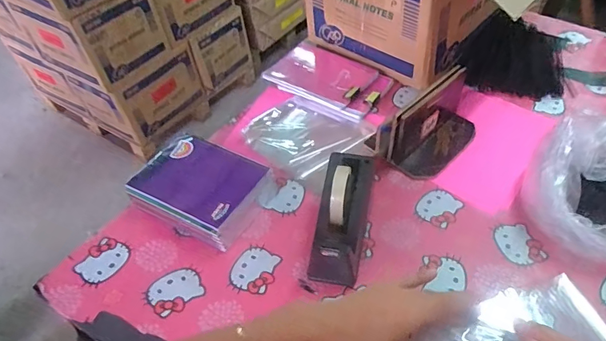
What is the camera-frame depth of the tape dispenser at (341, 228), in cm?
69.1
